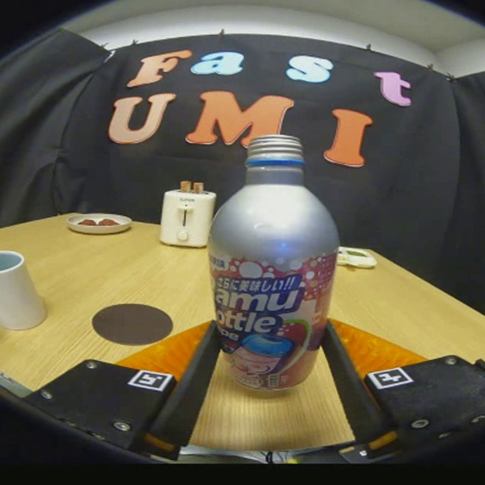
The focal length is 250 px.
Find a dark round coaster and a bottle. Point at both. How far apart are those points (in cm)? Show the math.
Dark round coaster: pixel (130, 324), depth ≈ 25.5 cm
Bottle: pixel (272, 236), depth ≈ 10.2 cm
Offset across the image ≈ 20.1 cm
Depth offset = 25.5 - 10.2 = 15.3 cm
Straight-line distance = sqrt(offset across the image^2 + depth offset^2) = sqrt(20.1^2 + 15.3^2) = 25.3 cm
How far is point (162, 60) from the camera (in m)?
0.76
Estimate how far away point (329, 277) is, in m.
0.12
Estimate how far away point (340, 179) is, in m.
0.88
